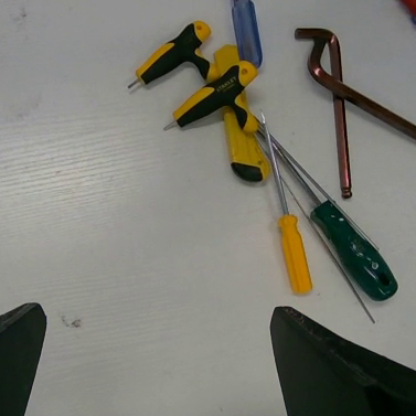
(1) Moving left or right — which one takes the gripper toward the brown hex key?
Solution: right
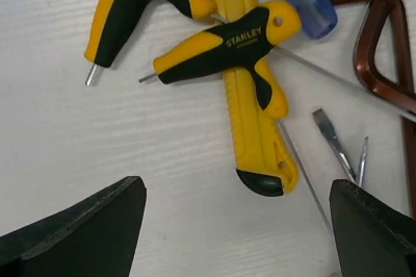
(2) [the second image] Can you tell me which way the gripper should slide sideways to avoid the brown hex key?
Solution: left
